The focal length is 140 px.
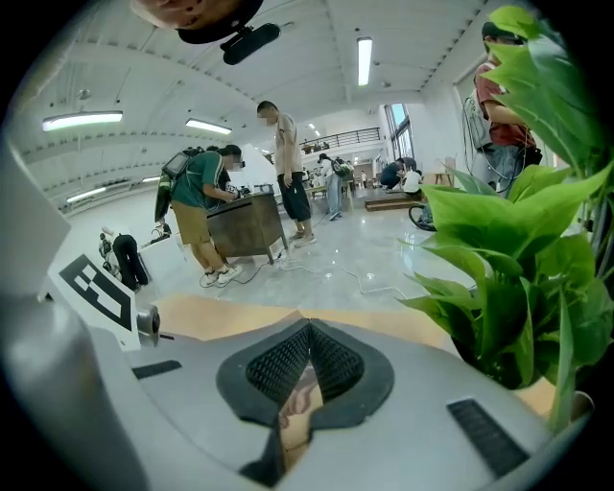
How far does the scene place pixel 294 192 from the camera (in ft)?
5.101

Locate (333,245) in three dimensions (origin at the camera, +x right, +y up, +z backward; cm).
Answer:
(29.6, 2.6, -171.9)

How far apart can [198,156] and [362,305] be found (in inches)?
66.59

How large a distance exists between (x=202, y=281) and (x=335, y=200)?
2575 mm

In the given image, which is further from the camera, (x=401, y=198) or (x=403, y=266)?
(x=401, y=198)

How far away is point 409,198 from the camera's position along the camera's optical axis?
3.007 metres

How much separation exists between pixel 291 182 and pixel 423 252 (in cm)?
150.3

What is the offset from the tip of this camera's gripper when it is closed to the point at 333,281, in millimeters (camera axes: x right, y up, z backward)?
(194, -206, -966)

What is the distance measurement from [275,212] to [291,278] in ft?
2.782

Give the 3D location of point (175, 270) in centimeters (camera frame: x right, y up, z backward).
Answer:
(-234.2, -41.6, -200.7)

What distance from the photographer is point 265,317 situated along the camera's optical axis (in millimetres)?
259

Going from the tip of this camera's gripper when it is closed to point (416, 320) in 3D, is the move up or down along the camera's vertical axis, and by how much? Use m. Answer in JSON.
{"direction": "down", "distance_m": 0.063}

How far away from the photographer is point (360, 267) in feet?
3.852

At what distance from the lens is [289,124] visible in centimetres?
126.7

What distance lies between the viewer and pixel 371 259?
1251 millimetres

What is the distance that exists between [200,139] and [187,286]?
12.746ft

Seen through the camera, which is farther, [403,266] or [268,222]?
[268,222]

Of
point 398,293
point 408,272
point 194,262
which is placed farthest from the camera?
point 194,262

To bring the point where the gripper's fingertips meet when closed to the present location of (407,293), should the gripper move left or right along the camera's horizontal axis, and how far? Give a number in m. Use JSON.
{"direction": "right", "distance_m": 0.620}

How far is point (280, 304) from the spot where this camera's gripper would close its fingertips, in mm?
919

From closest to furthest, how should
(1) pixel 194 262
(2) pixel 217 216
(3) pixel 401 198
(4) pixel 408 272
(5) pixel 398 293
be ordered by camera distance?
(5) pixel 398 293 → (4) pixel 408 272 → (2) pixel 217 216 → (1) pixel 194 262 → (3) pixel 401 198

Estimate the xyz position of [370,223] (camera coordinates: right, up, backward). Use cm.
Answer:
(101.0, 37.9, -224.1)

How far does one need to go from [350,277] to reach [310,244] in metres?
0.919

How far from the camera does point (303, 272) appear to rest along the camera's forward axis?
50.01 inches

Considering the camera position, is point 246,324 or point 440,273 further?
point 440,273

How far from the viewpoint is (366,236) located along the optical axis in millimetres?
1782

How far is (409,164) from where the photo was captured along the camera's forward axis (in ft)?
12.046
